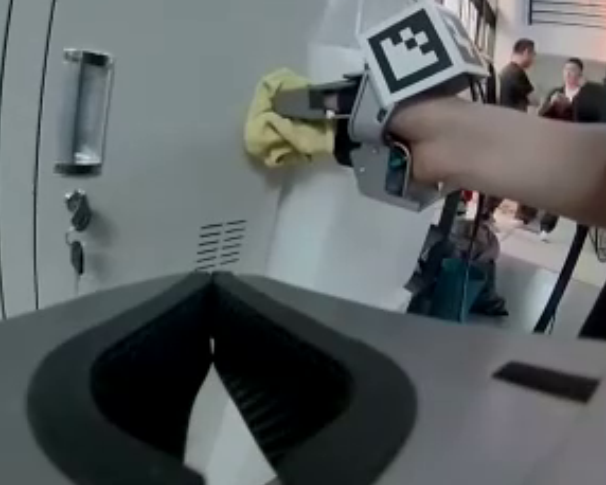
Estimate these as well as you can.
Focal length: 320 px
If you measured from the camera, would the spot at pixel (70, 181) or the spot at pixel (268, 5) be closer?
=> The spot at pixel (70, 181)
Is the spot at pixel (462, 13) set back farther from the camera than the spot at pixel (164, 147)? Return a boolean.
=> True
What's the distance from my viewpoint to the spot at pixel (467, 117)? No need to be exact.
=> Approximately 0.23 metres
